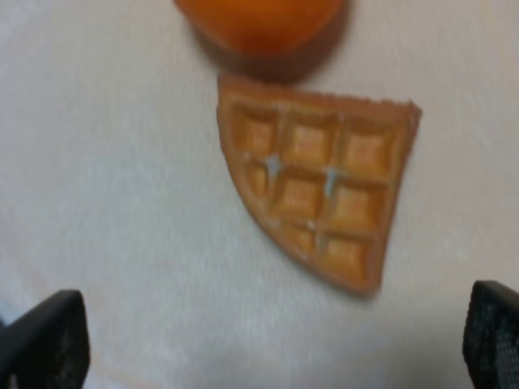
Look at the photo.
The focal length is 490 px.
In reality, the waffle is seven centimetres wide.
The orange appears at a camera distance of seventeen centimetres.
